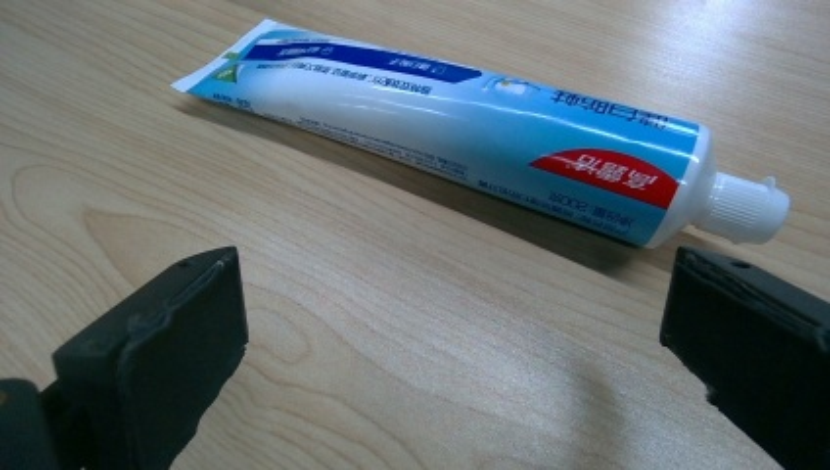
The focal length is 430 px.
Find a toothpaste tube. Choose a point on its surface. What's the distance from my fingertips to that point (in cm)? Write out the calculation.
Where the fingertips would meet: pixel (447, 267), depth ≈ 11.2 cm
Toothpaste tube: pixel (461, 126), depth ≈ 13.0 cm
Forward = object depth − fingertip depth = 13.0 − 11.2 = 1.8 cm
Right of the fingertips ≈ 0.6 cm
Down from the fingertips ≈ -4.2 cm
Straight-line distance = √(forward² + right² + down²) = √(1.8² + 0.6² + (-4.2)²) = 4.6 cm
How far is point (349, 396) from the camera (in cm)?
11.4
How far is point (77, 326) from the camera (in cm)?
12.7
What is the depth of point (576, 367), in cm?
11.6
